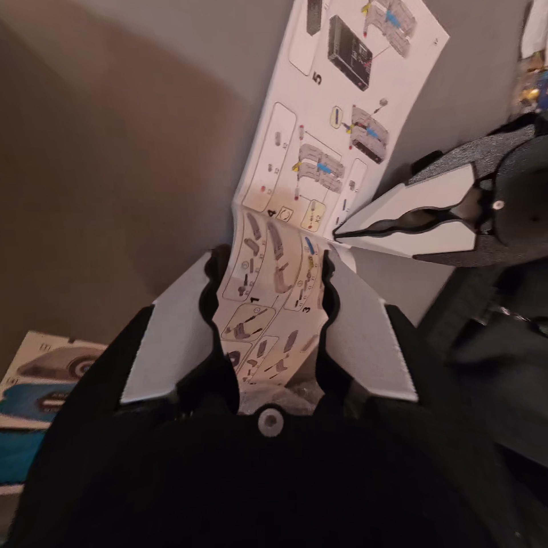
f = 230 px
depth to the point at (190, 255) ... 166 millimeters
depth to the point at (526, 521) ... 296 millimeters
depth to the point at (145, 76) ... 123 millimeters
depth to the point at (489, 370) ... 381 millimeters
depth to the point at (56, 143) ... 117 millimeters
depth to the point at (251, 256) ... 153 millimeters
